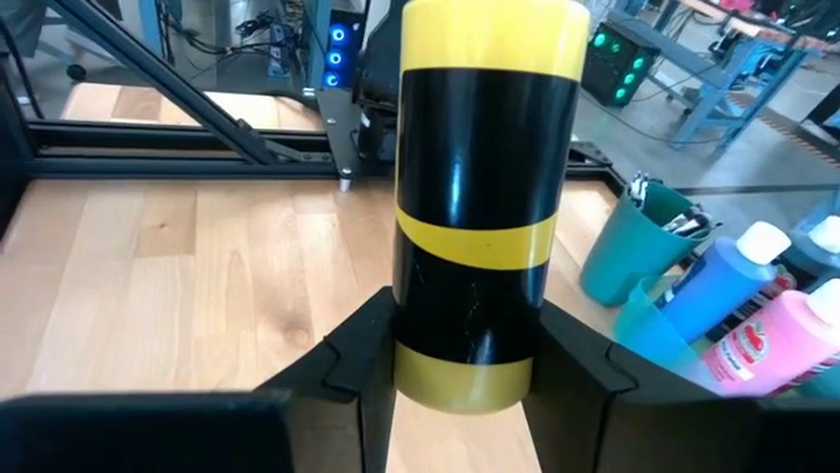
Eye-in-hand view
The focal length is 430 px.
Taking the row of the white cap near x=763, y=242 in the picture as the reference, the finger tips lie below it.
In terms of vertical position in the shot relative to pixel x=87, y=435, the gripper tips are further up.
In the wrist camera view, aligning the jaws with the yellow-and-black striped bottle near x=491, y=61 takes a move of 0.1 centimetres to the right and 5.8 centimetres up.
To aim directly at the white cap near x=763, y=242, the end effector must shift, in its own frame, down.
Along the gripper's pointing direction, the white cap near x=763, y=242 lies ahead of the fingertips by 21.1 centimetres.
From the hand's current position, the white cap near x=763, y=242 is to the right.
